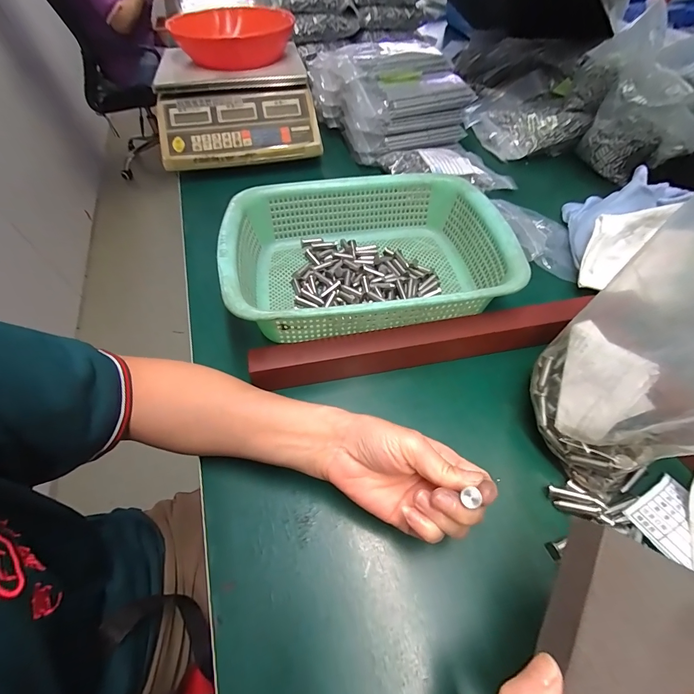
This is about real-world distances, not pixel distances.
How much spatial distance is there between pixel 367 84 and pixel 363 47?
87mm

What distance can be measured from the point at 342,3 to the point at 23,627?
106.2cm

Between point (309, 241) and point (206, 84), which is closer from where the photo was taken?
point (309, 241)

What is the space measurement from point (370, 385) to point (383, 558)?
0.492 feet

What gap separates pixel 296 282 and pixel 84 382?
0.768ft

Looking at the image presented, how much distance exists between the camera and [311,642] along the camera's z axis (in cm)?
22.5

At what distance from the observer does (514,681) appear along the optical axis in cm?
15.0

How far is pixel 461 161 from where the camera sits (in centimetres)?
53.7

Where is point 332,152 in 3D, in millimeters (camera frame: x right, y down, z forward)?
(-28, -368, 652)

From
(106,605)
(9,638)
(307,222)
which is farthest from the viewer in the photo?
(307,222)

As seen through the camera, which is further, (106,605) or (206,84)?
(206,84)

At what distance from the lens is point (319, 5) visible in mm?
722

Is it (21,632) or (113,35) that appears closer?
(21,632)

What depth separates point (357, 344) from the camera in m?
0.326

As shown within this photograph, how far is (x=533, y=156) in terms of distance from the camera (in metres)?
0.616

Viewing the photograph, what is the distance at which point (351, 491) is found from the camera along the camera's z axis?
0.239 metres

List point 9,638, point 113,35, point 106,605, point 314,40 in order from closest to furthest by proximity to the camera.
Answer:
1. point 9,638
2. point 106,605
3. point 314,40
4. point 113,35

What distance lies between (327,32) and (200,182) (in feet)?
1.676

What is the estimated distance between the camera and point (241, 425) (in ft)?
0.869

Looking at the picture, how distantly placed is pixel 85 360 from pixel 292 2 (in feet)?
2.869

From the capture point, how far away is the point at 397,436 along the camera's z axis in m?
0.232

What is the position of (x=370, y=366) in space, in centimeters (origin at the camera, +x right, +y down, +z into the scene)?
(2.3, 1.9, 34.0)

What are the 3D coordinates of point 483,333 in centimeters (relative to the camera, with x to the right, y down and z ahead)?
(13.3, -1.3, 33.6)
